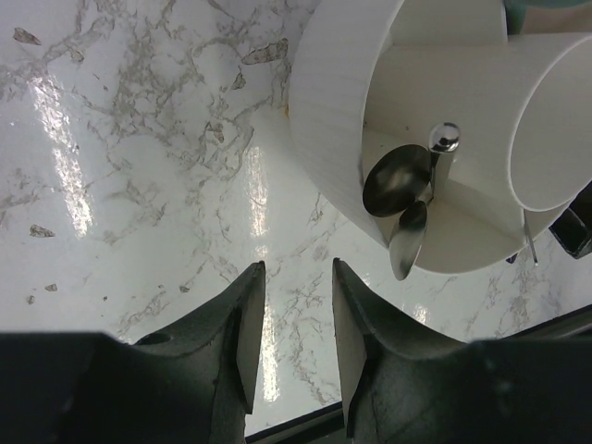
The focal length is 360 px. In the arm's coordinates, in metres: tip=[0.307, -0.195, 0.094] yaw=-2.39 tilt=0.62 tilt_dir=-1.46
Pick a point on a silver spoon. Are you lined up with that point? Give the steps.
Silver spoon: at (398, 179)
Spot straight below the gripper: (244, 204)
Error right in the image: about 0.032 m
Error up in the image: about 0.039 m
Image right, in the arm's axes = (cos(yaw), sin(yaw)) = (cos(-2.39), sin(-2.39)) = (-0.731, -0.683)
Image up, in the arm's axes = (-sin(yaw), cos(yaw)) = (0.683, -0.731)
Move = error right * image right + error up * image up = 0.032 * (-0.731, -0.683) + 0.039 * (0.683, -0.731) = (0.003, -0.050) m
Target = tip + move = (0.307, -0.195) + (0.003, -0.050) = (0.310, -0.245) m
Length of the move = sqrt(0.003^2 + (-0.050)^2) = 0.050 m
Lined up (within 0.02 m)? 0.050 >= 0.02, so no
